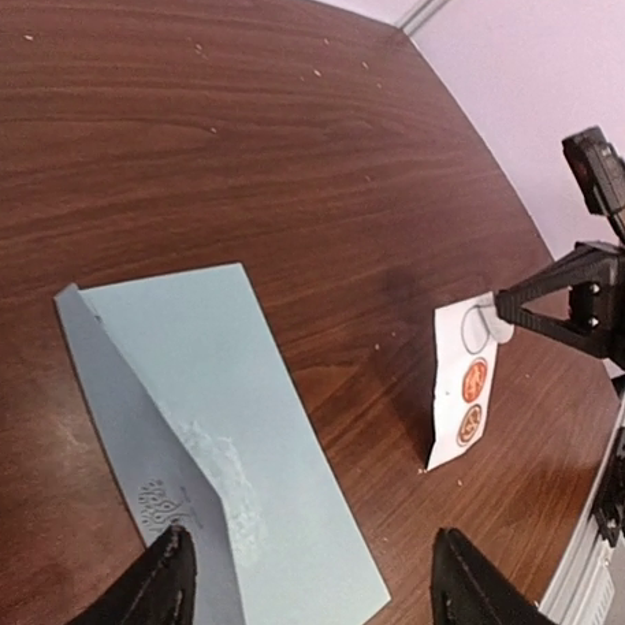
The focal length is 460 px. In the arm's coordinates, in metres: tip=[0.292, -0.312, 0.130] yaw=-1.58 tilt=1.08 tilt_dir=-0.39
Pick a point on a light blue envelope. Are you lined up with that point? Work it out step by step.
Light blue envelope: pixel (207, 435)
Where the gripper would land if lowered straight down: (158, 546)
Gap right in the image ≈ 0.018 m
Gap up in the image ≈ 0.056 m
Image right, in the arm's axes = (cos(yaw), sin(yaw)) = (cos(-1.58), sin(-1.58)) = (-0.009, -1.000)
Image up, in the arm's axes = (-sin(yaw), cos(yaw)) = (1.000, -0.009)
Move = gap right × image right + gap up × image up = 0.018 × (-0.009, -1.000) + 0.056 × (1.000, -0.009) = (0.056, -0.019) m
New position = tip + move = (0.292, -0.312) + (0.056, -0.019) = (0.348, -0.331) m
Length of the move = √(0.056² + (-0.019)²) = 0.059 m
Lined up (within 0.02 m)? 0.059 ≥ 0.02, so no
